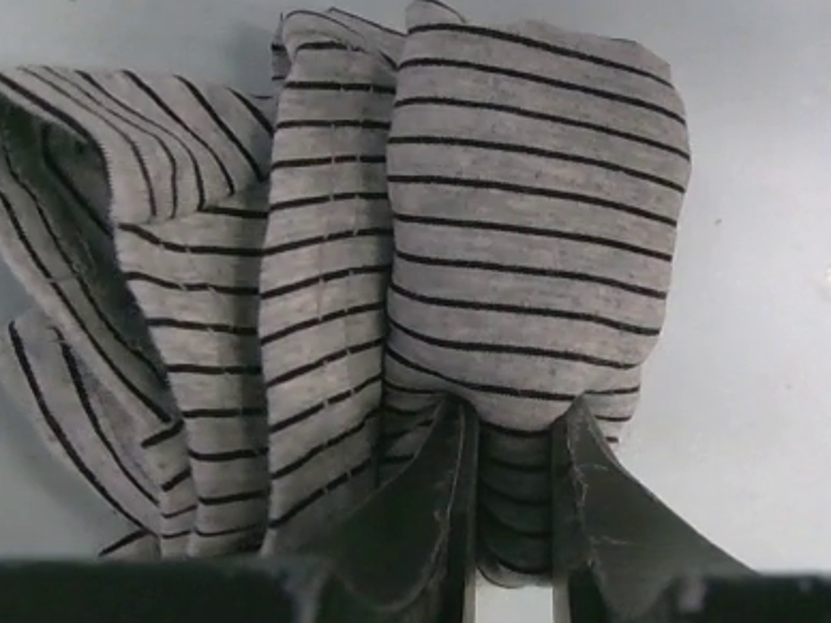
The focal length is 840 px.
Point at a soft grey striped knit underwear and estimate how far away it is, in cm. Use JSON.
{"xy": [262, 277], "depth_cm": 11.0}
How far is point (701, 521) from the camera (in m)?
0.20
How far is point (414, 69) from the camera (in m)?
0.12
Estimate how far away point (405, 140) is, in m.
0.12
